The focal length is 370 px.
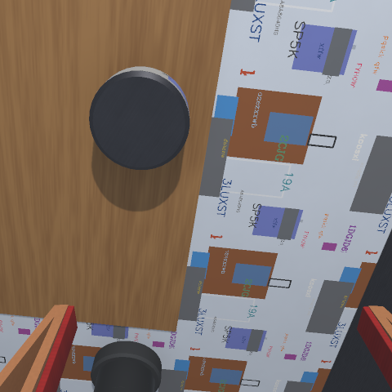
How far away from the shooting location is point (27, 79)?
319mm

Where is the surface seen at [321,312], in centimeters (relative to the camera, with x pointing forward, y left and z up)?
(45.3, -14.9, -13.9)

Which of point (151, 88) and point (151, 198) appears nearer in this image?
point (151, 88)

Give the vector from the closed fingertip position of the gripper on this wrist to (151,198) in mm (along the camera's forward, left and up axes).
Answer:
(273, 51, 31)

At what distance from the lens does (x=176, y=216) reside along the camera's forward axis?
15.19 inches

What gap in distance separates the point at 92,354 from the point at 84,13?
1.308 ft

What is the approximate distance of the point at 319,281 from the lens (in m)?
0.43

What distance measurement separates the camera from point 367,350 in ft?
5.15

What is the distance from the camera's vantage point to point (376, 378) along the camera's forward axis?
1647mm

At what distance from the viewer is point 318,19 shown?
0.31m

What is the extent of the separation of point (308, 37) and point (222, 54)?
0.07 meters

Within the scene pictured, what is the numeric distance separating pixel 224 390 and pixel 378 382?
147.3 centimetres

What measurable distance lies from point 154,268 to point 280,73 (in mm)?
238

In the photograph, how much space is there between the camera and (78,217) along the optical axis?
1.253 ft

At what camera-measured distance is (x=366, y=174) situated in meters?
0.38

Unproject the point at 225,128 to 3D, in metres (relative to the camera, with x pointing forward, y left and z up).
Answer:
(0.349, -0.027, 0.063)

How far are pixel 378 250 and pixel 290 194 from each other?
12.4 cm

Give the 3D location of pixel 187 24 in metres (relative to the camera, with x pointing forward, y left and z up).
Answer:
(0.307, 0.007, 0.141)

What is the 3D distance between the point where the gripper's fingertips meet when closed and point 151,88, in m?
0.23

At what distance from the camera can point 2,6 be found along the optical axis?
293mm

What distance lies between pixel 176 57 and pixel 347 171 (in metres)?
0.20
